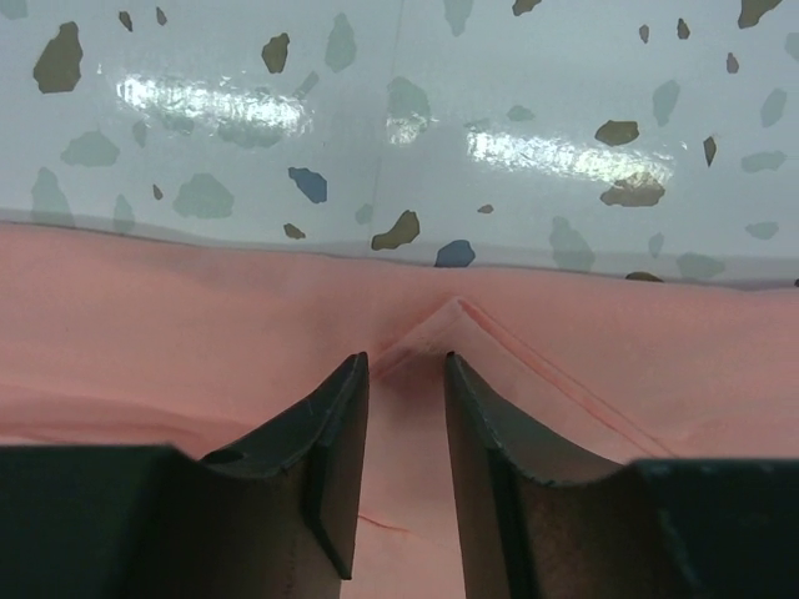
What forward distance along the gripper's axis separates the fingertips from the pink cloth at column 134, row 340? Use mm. 24 mm.
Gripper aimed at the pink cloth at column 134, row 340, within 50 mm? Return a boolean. False
